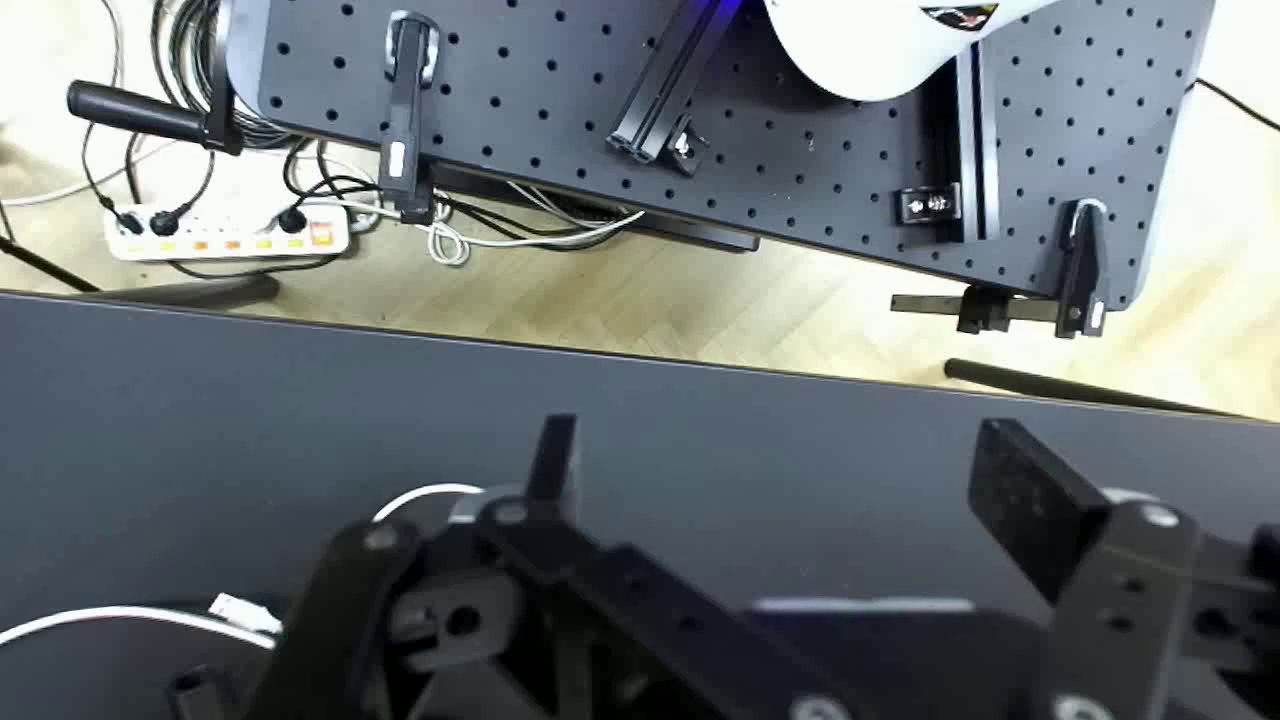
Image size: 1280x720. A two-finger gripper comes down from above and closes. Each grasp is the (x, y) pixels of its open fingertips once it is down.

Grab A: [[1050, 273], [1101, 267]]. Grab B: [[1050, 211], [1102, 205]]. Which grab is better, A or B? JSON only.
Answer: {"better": "A", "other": "off_balance"}

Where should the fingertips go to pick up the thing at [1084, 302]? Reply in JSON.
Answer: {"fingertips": [[1043, 248], [1113, 298]]}

